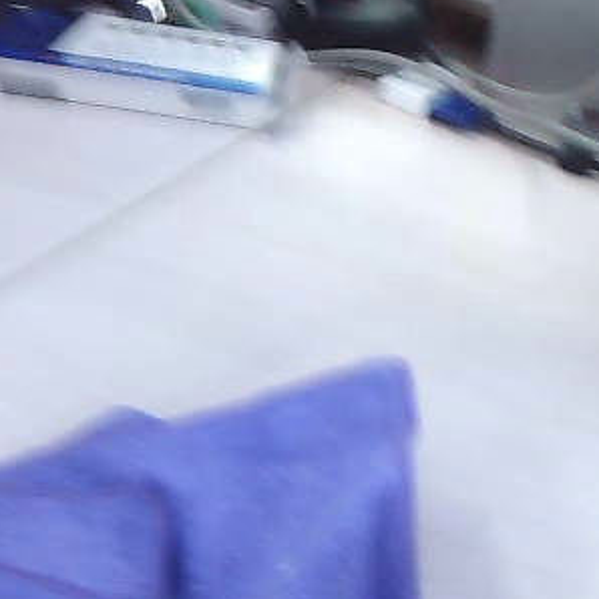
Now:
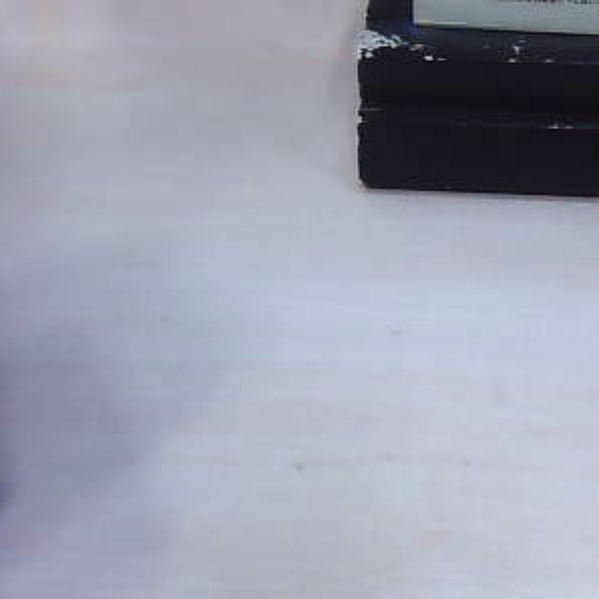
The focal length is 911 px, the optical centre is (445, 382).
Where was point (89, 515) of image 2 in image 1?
out of view
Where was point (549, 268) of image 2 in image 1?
out of view
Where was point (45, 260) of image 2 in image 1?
[456, 437]
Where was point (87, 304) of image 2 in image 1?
[484, 490]
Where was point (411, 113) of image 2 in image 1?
out of view
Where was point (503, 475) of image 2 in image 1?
out of view
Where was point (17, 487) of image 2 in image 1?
out of view
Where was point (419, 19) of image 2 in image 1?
out of view
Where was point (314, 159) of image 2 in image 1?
out of view
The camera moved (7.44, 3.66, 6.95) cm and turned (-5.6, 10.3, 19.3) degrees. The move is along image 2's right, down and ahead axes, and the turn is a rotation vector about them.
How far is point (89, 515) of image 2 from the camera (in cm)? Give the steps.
In image 1: out of view, so can't triangulate
Depth: about 23.5 cm
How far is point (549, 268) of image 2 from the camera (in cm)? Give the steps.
In image 1: out of view, so can't triangulate
Depth: about 31.5 cm
